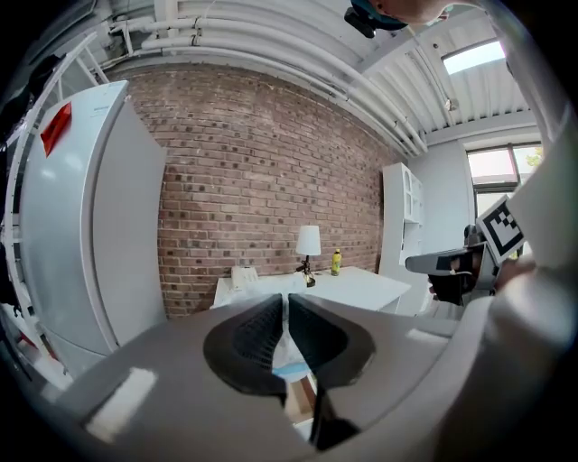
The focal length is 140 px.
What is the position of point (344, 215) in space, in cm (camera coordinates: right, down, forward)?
(55.6, -15.2, 129.3)

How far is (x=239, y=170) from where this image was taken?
857 millimetres

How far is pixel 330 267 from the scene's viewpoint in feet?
4.08

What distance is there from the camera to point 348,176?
130.0 cm

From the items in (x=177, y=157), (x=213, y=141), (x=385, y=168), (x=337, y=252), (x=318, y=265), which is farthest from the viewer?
(x=385, y=168)

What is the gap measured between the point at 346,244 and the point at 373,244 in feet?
1.76

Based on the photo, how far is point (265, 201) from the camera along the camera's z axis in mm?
947

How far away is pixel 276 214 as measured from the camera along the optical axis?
0.99 metres

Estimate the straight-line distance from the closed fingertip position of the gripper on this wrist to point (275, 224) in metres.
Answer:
0.89

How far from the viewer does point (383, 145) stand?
1657 mm

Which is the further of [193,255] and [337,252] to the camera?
[337,252]

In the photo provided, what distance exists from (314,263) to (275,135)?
110.9 cm

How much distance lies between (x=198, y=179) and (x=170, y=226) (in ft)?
1.15

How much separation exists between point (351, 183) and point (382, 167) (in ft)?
2.73

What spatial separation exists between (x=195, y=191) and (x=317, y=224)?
0.94m

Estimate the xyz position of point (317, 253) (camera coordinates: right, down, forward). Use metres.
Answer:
(0.177, 0.138, 0.813)

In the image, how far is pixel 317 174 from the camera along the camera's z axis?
112.8cm

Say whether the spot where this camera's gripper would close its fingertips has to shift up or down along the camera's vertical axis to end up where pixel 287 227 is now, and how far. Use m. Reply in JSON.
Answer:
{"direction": "up", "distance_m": 0.073}

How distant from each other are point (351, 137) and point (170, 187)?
5.915 feet

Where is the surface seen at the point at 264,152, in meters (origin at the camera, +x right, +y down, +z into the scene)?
(-0.177, -0.571, 0.919)

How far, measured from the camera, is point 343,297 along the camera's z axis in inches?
27.46

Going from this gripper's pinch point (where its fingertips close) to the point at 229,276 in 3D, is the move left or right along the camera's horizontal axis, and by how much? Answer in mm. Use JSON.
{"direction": "left", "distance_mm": 407}

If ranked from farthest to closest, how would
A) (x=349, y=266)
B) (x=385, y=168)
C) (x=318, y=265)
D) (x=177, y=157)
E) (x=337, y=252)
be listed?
(x=385, y=168)
(x=349, y=266)
(x=318, y=265)
(x=337, y=252)
(x=177, y=157)

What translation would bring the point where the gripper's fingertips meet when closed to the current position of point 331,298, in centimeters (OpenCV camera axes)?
(23.1, 32.0, 57.8)

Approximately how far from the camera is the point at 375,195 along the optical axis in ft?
5.03

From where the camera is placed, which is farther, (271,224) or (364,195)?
(364,195)
